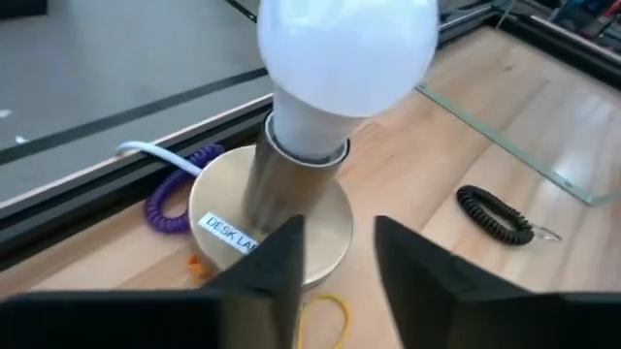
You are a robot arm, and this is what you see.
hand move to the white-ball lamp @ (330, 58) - 0.2 inches to the left, then 2.2 inches up, then 0.3 inches back
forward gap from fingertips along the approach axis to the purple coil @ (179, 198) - 3.3 inches
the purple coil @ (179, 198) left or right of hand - left
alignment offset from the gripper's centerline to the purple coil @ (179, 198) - 3.7 inches to the left, then 1.0 inches down
